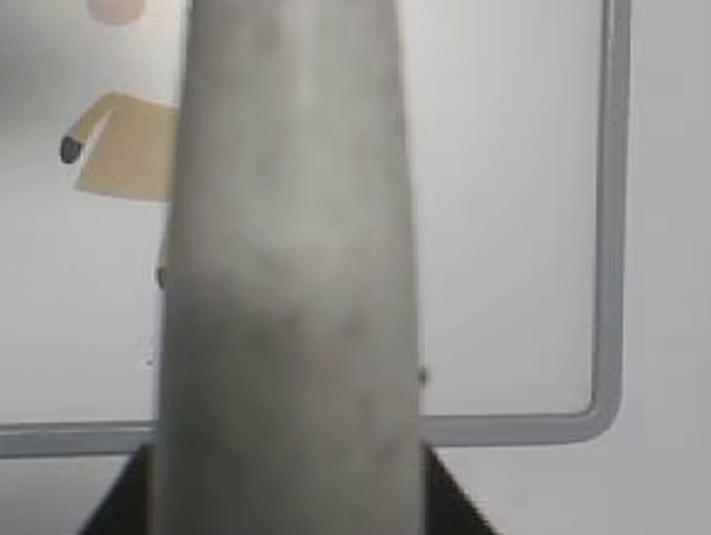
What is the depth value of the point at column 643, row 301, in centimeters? About 32.0 cm
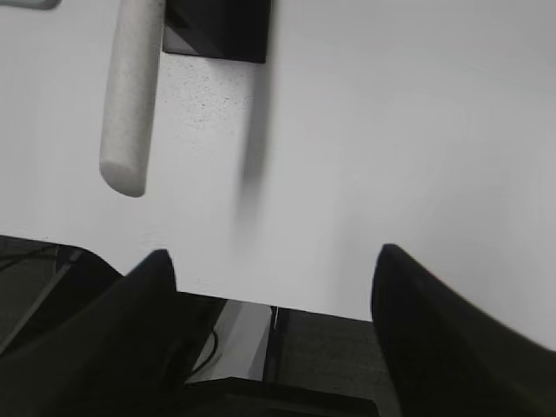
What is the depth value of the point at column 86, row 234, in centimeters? About 34.2 cm
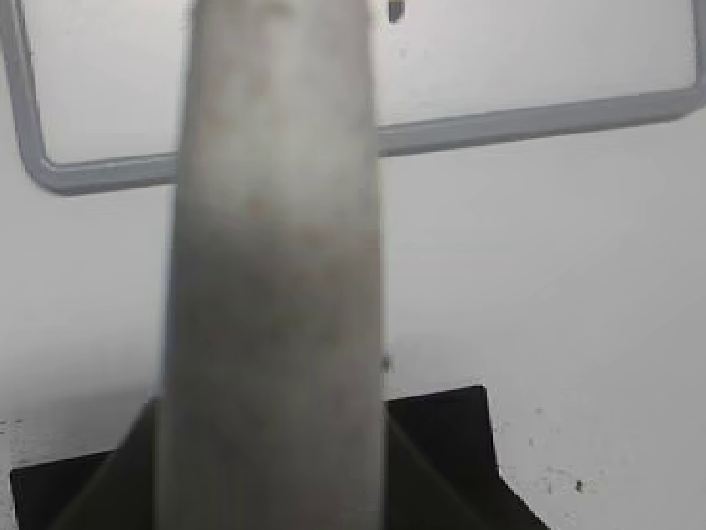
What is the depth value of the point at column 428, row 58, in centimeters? About 30.0 cm
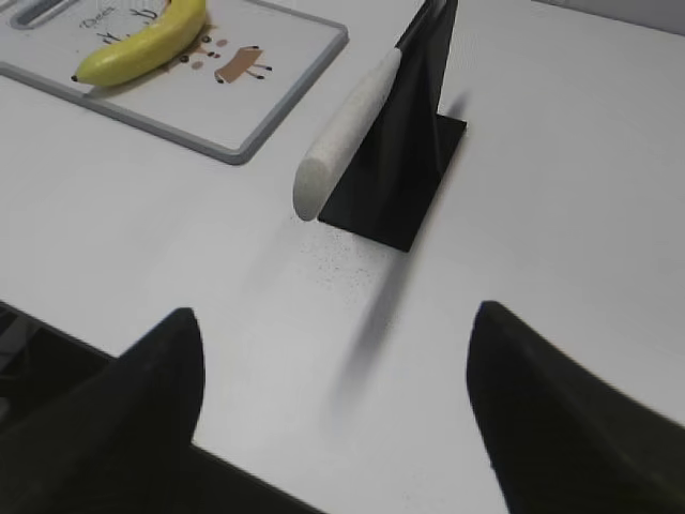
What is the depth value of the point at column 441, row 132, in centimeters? About 47.2 cm
